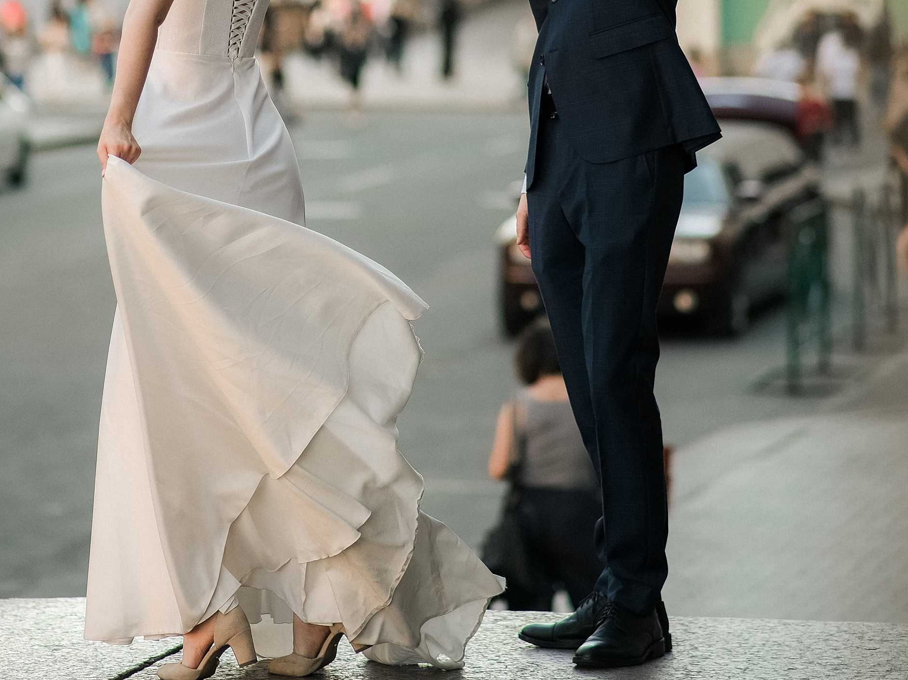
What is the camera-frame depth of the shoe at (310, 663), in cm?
1200.0
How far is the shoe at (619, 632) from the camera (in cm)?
1221.0
